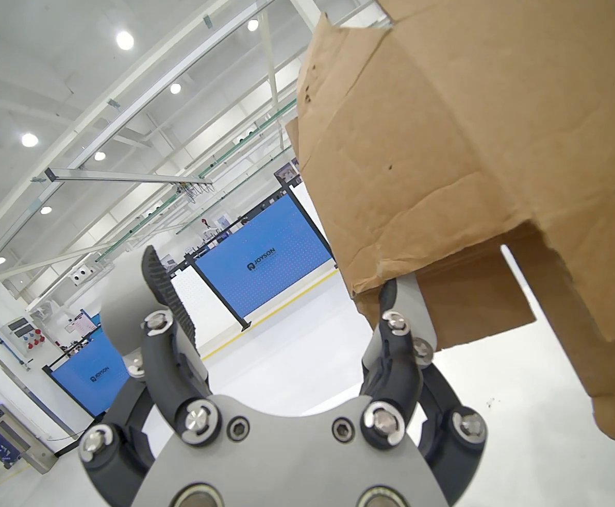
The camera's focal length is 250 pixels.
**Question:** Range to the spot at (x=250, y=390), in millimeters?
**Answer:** 1806

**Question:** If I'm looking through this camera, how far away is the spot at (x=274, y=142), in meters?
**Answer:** 6.637

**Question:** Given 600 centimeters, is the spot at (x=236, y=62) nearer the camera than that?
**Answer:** Yes.

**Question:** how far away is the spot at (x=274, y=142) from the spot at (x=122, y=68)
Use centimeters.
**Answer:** 371.3

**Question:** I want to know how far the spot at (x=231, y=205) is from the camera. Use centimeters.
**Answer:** 627.0

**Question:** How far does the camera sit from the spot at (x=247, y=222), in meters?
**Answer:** 2.798

